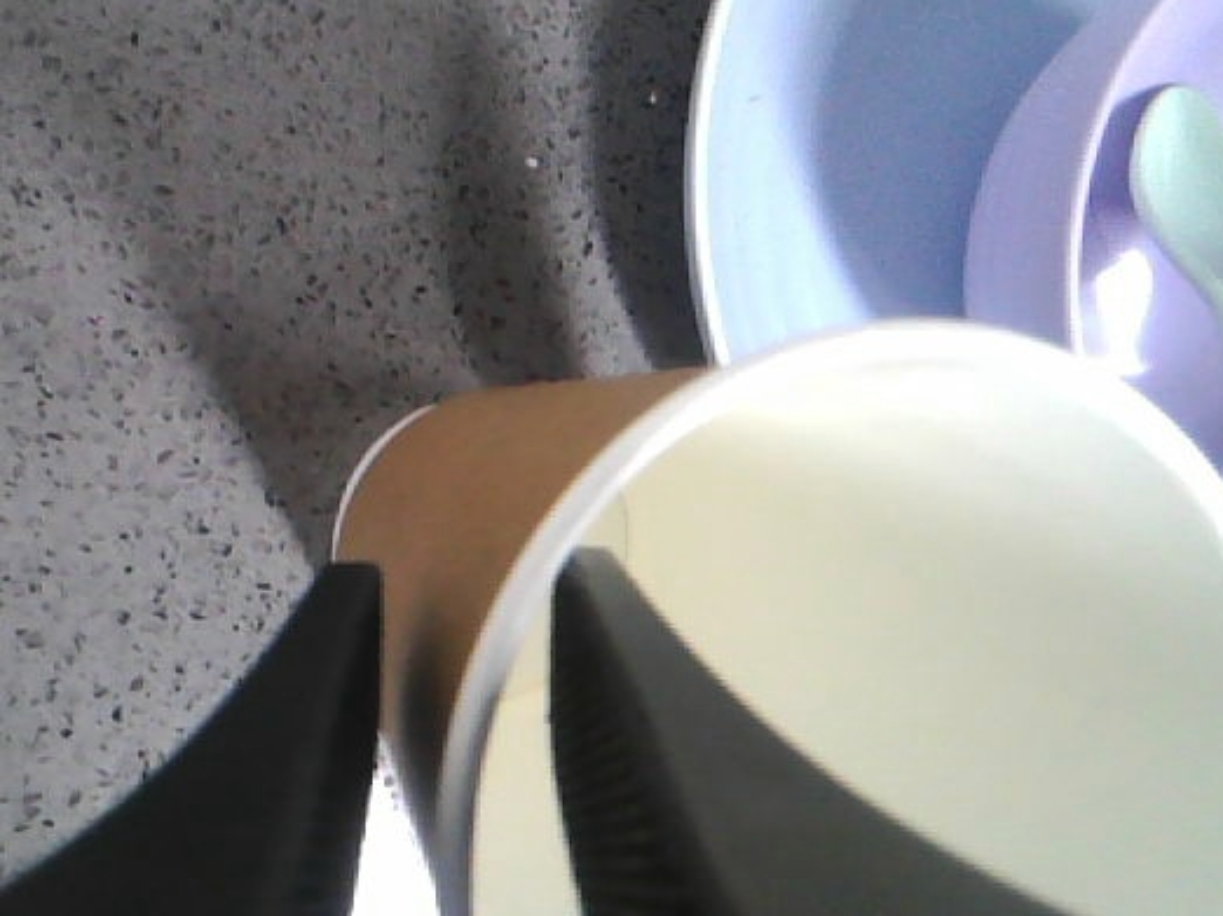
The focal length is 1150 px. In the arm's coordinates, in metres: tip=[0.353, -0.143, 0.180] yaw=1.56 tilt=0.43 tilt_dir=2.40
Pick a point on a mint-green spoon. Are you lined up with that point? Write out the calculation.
Mint-green spoon: pixel (1181, 174)
Where the gripper would land: (412, 564)
Error right in the image ≈ 0.175 m
Error up in the image ≈ 0.059 m
Image right, in the arm's axes = (cos(yaw), sin(yaw)) = (cos(1.56), sin(1.56)) = (0.011, 1.000)
Image up, in the arm's axes = (-sin(yaw), cos(yaw)) = (-1.000, 0.011)
Move = error right * image right + error up * image up = 0.175 * (0.011, 1.000) + 0.059 * (-1.000, 0.011) = (-0.057, 0.176) m
Target = tip + move = (0.353, -0.143) + (-0.057, 0.176) = (0.296, 0.033) m
Distance to move = sqrt((-0.057)^2 + 0.176^2) = 0.185 m
Lined up (within 0.02 m)? 0.185 >= 0.02, so no
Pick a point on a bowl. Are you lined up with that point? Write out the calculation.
Bowl: pixel (1067, 268)
Where the gripper would land: (412, 564)
Error right in the image ≈ 0.116 m
Error up in the image ≈ 0.038 m
Image right, in the arm's axes = (cos(yaw), sin(yaw)) = (cos(1.56), sin(1.56)) = (0.011, 1.000)
Image up, in the arm's axes = (-sin(yaw), cos(yaw)) = (-1.000, 0.011)
Move = error right * image right + error up * image up = 0.116 * (0.011, 1.000) + 0.038 * (-1.000, 0.011) = (-0.037, 0.116) m
Target = tip + move = (0.353, -0.143) + (-0.037, 0.116) = (0.316, -0.027) m
Distance to move = sqrt((-0.037)^2 + 0.116^2) = 0.122 m
Lined up (within 0.02 m)? 0.122 >= 0.02, so no
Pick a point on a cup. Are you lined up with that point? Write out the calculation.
Cup: pixel (933, 542)
Where the gripper would land: (412, 564)
Error right in the image ≈ 0.056 m
Error up in the image ≈ 0.006 m
Image right, in the arm's axes = (cos(yaw), sin(yaw)) = (cos(1.56), sin(1.56)) = (0.011, 1.000)
Image up, in the arm's axes = (-sin(yaw), cos(yaw)) = (-1.000, 0.011)
Move = error right * image right + error up * image up = 0.056 * (0.011, 1.000) + 0.006 * (-1.000, 0.011) = (-0.005, 0.056) m
Target = tip + move = (0.353, -0.143) + (-0.005, 0.056) = (0.348, -0.087) m
Distance to move = sqrt((-0.005)^2 + 0.056^2) = 0.056 m
Lined up (within 0.02 m)? 0.056 >= 0.02, so no
